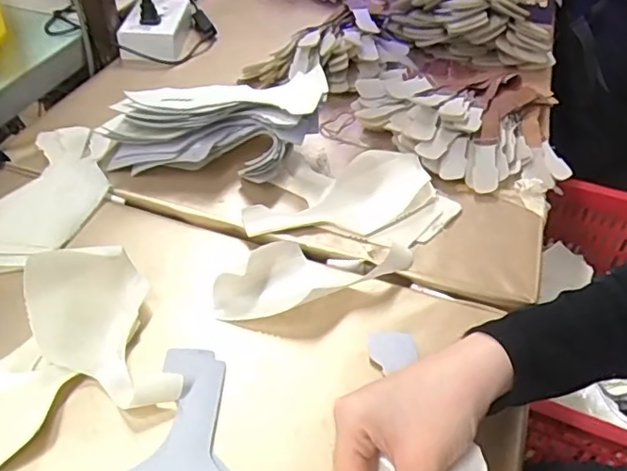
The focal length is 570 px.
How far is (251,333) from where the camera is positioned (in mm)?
432

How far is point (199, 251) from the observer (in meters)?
0.49

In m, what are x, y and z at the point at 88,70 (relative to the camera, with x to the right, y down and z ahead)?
(-0.281, -0.206, 0.711)

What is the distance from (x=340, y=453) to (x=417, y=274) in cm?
19.7

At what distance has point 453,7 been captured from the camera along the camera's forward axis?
68.8cm

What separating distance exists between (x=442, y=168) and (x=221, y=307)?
0.834 feet

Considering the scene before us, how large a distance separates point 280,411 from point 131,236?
0.21 metres

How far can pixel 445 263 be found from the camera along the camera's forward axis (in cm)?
48.6

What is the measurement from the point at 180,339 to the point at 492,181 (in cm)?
32.6

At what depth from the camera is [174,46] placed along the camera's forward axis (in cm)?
71.4

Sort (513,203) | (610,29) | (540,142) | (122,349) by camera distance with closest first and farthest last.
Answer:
(122,349)
(513,203)
(540,142)
(610,29)

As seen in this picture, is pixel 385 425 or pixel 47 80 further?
pixel 47 80

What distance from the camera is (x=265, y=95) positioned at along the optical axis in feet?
1.85

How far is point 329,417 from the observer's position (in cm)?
38.5

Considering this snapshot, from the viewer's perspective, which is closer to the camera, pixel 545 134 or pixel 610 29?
pixel 545 134

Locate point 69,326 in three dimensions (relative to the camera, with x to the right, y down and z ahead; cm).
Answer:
(-17.3, 6.4, 40.5)

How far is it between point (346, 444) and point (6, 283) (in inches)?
12.08

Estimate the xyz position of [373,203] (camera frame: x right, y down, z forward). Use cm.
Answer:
(5.6, -2.9, 53.1)

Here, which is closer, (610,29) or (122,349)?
(122,349)

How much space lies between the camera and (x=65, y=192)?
0.52 meters

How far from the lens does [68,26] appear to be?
708 millimetres

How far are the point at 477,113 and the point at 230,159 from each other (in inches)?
10.10

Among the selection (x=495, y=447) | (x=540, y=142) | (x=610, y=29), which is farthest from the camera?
(x=610, y=29)
